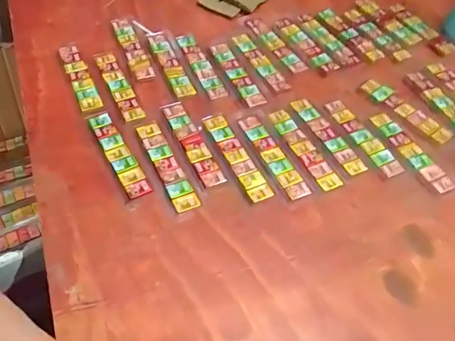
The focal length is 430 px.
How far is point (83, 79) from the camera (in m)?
0.529
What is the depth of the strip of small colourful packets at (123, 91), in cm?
52.6
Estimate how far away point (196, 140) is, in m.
0.477
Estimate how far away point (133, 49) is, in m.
0.562
